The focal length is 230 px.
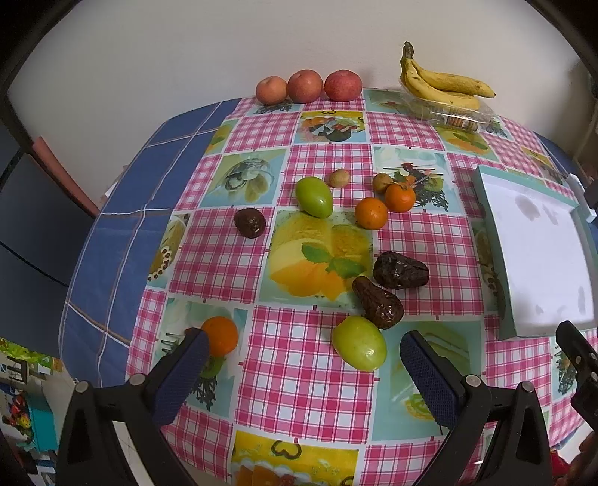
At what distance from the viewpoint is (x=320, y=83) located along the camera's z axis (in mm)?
361

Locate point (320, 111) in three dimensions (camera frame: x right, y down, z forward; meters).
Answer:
(0.033, -0.289, 0.368)

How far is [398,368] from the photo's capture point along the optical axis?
17.9cm

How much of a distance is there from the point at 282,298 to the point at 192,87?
620 millimetres

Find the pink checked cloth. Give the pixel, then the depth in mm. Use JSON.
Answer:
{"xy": [209, 258], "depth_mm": 261}

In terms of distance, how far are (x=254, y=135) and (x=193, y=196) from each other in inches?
5.98

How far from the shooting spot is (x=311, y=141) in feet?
1.062

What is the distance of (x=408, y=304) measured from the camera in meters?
0.204

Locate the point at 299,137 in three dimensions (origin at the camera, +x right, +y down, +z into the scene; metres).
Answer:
(-0.005, -0.202, 0.331)

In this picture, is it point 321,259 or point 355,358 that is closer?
point 355,358

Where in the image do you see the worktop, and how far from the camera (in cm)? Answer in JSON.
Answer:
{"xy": [299, 374], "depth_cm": 19.0}

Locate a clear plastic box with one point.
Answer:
[454,116]

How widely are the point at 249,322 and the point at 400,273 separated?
15.2 centimetres

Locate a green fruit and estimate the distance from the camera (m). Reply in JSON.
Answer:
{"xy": [360, 348], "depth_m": 0.164}

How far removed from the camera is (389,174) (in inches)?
10.93

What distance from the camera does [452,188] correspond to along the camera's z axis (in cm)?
25.4

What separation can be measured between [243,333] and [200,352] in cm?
13.0

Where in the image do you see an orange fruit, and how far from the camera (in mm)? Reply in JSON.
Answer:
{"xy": [221, 335], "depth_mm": 191}

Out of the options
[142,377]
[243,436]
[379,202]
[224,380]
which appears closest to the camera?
[142,377]

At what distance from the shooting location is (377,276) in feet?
0.662

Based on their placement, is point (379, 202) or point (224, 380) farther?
point (379, 202)

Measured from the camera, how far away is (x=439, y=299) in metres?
0.200
